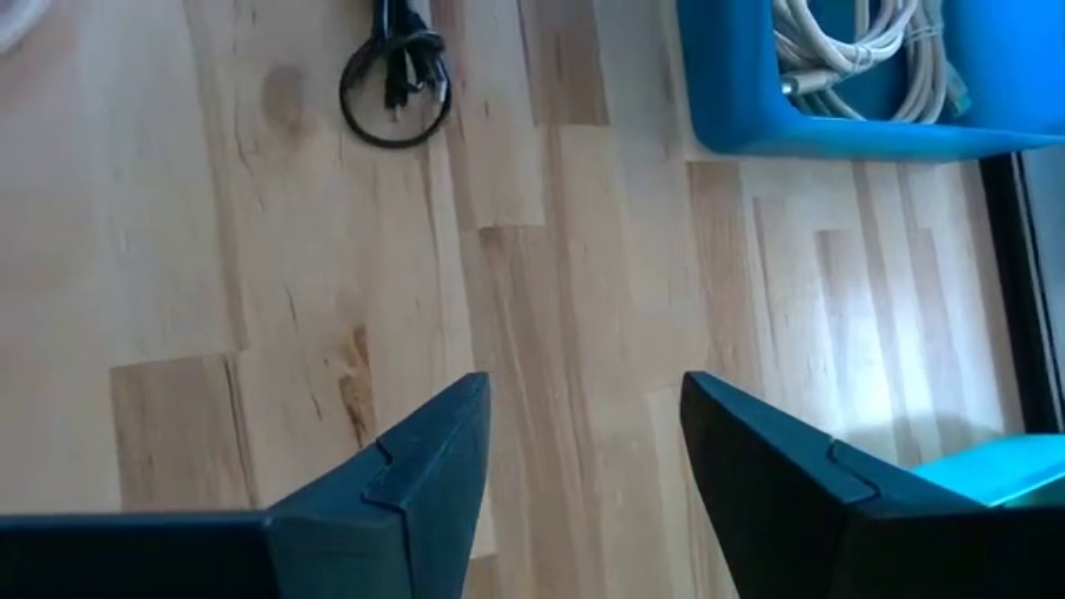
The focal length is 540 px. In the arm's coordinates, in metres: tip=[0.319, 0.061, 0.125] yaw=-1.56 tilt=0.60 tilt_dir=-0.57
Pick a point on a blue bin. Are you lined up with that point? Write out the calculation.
Blue bin: pixel (832, 123)
Where the gripper would land if it went straight down: (455, 381)
Gap right in the picture ≈ 0.161 m
Gap up in the picture ≈ 0.121 m
Picture right, in the arm's axes = (cos(yaw), sin(yaw)) = (cos(-1.56), sin(-1.56)) = (0.011, -1.000)
Picture up, in the arm's axes = (-sin(yaw), cos(yaw)) = (1.000, 0.011)
Move = gap right * picture right + gap up * picture up = 0.161 * (0.011, -1.000) + 0.121 * (1.000, 0.011) = (0.123, -0.160) m
Target = tip + move = (0.319, 0.061) + (0.123, -0.160) = (0.442, -0.099) m
Length of the move = sqrt(0.123^2 + (-0.160)^2) = 0.202 m
Lined up (within 0.02 m)? 0.202 >= 0.02, so no
